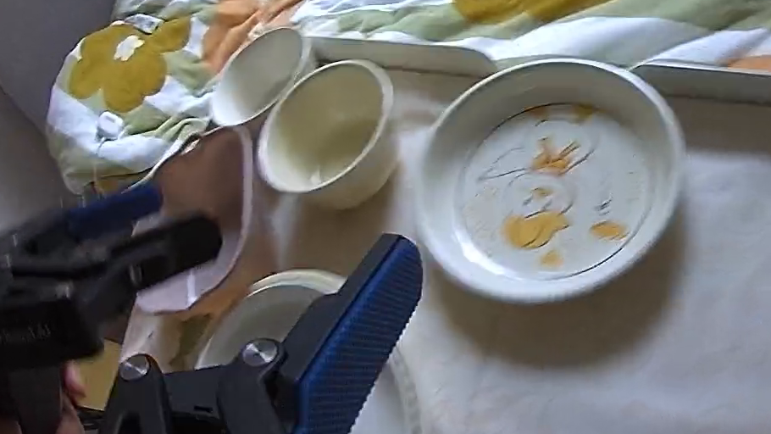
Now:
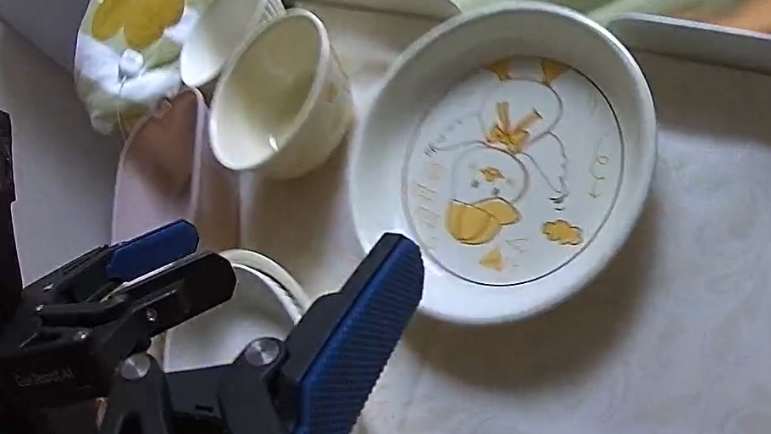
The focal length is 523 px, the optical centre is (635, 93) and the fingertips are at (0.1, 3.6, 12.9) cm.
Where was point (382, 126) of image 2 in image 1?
[436, 161]
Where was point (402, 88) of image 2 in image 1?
[454, 128]
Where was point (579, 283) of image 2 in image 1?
[628, 265]
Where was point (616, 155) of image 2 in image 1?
[645, 169]
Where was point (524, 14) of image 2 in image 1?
[559, 66]
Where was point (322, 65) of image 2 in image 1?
[386, 105]
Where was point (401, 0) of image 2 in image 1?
[437, 58]
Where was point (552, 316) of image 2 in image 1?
[606, 291]
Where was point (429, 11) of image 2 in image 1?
[463, 69]
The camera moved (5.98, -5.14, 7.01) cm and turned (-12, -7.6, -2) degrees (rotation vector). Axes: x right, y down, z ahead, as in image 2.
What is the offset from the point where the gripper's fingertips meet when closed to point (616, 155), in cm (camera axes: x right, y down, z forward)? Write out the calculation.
In image 1: (645, 169)
Lens distortion: small
Corrected for the turn = (645, 169) rotated by (12, 7.6, 2) degrees = (714, 61)
Shift in x = 714 - 616 = 98 px
Pixels from centre = 714 - 635 = 79 px
Depth = (focal length * move right - pixels from centre * move ahead) / shift = (523 * 5.98 - 79 * 7.01) / 98 = (3127.54 - 553.79) / 98 = 2573.75 / 98 = 26.3 cm
Right of the camera = (x - centre x) * depth / focal length = (616 - 635) * 26.3 / 523 = -1.0 cm
Down from the camera = (y - centre y) * depth / focal length = (155 - 93) * 26.3 / 523 = 3.1 cm
From the fingertips = (right, down, depth) - fingertips = (-1.0, 3.1, 26.3) - (0.1, 3.6, 12.9) = (-1.1, -0.5, 13.4) cm
Between the fingers? no
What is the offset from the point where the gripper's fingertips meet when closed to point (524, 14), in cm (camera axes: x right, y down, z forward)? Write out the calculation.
In image 1: (559, 66)
Lens distortion: small
Corrected for the turn = (559, 66) rotated by (12, 7.6, 2) degrees = (631, -47)
Shift in x = 631 - 524 = 107 px
Pixels from centre = 631 - 635 = -4 px
Depth = (focal length * move right - pixels from centre * move ahead) / shift = (523 * 5.98 - (-4) * 7.01) / 107 = (3127.54 - (-28.04)) / 107 = 3155.58 / 107 = 29.5 cm
Right of the camera = (x - centre x) * depth / focal length = (524 - 635) * 29.5 / 523 = -6.3 cm
Down from the camera = (y - centre y) * depth / focal length = (14 - 93) * 29.5 / 523 = -4.5 cm
From the fingertips = (right, down, depth) - fingertips = (-6.3, -4.5, 29.5) - (0.1, 3.6, 12.9) = (-6.4, -8.1, 16.6) cm
Between the fingers? no
